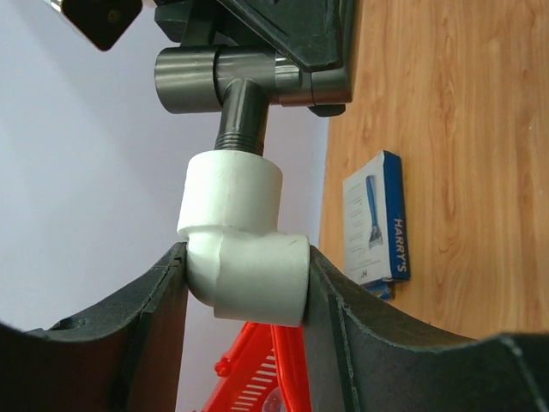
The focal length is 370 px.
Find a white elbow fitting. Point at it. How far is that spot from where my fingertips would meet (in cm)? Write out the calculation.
Where the fingertips would meet: pixel (246, 253), depth ≈ 14.9 cm
White elbow fitting: pixel (247, 265), depth ≈ 12.1 cm
Ahead = object depth - fingertip depth = 12.1 - 14.9 = -2.8 cm
Right of the fingertips ≈ 0.0 cm
Down from the fingertips ≈ 0.1 cm
Distance = √(ahead² + right² + down²) = √((-2.8)² + 0.0² + 0.1²) = 2.8 cm
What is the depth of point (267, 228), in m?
0.133
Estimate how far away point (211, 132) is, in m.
0.777
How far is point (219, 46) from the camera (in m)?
0.159
